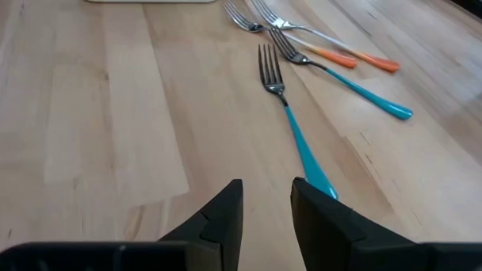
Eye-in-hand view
Question: Which half of the picture would contain the teal-handled fork at pixel (401, 112), right or left, after a flip that keeps the left and right edges where they are?
Answer: right

Question: For a narrow frame that holds only half the photo, right or left, which half should go in so the orange-handled fork at pixel (387, 64) is excluded?
Answer: left

